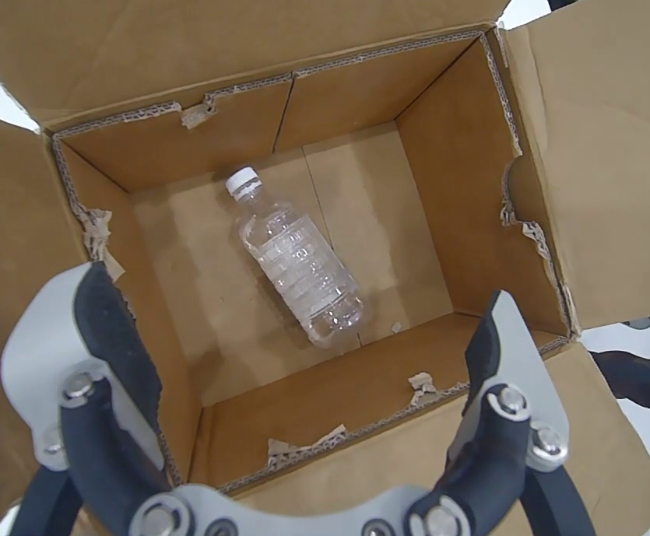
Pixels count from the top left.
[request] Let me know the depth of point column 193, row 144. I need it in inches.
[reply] ~11.1 in
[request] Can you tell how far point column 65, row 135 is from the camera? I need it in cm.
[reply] ~20.2 cm
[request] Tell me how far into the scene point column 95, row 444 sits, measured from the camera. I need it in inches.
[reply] ~2.7 in
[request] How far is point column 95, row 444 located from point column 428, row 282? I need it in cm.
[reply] ~38.6 cm
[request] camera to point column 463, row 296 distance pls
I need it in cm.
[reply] ~39.7 cm
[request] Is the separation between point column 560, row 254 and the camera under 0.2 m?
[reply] no
